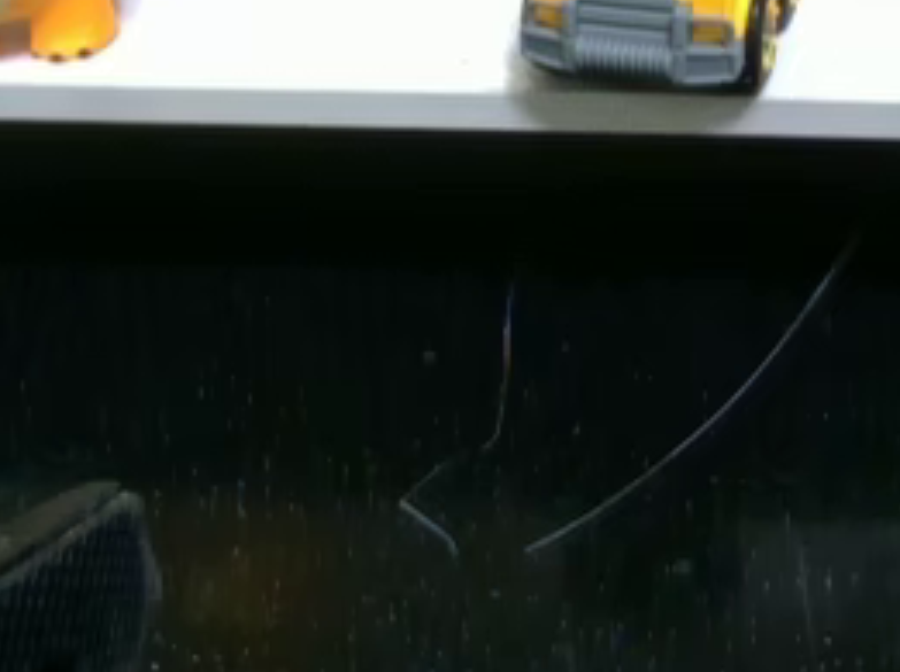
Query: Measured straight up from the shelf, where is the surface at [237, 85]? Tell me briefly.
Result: It's 0.000m up.
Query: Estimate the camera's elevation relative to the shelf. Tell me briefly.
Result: It's 0.144m up.
